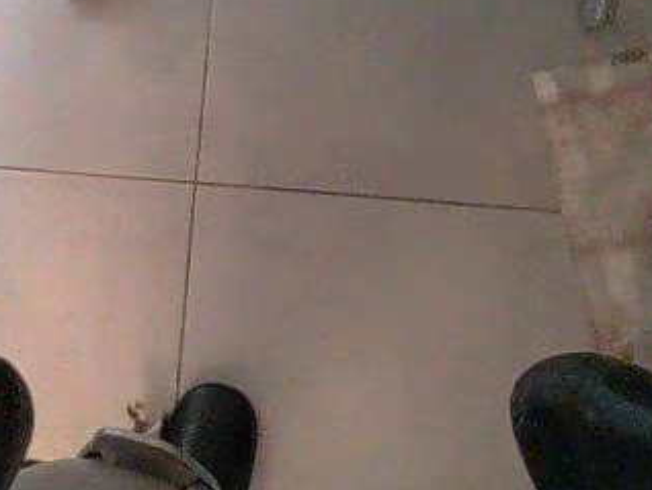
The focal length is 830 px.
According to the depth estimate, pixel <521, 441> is 106 mm from the camera.
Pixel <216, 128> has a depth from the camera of 637 mm.
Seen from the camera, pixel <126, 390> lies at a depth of 613 mm.
